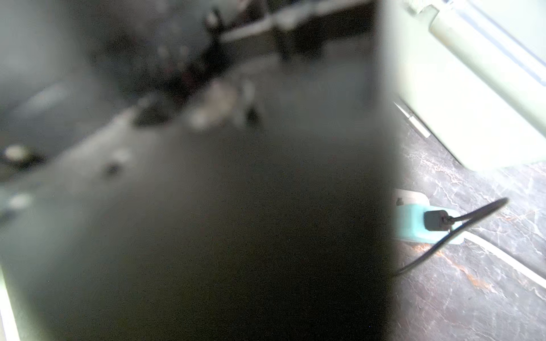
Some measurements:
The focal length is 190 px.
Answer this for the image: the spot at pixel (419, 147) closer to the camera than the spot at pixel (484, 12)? No
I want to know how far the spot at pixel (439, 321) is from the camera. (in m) 0.203
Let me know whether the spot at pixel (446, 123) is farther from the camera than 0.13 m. Yes
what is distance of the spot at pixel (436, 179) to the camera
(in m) 0.247
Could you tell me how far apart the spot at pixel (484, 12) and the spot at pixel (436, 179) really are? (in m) 0.165
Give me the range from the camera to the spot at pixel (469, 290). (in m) 0.211
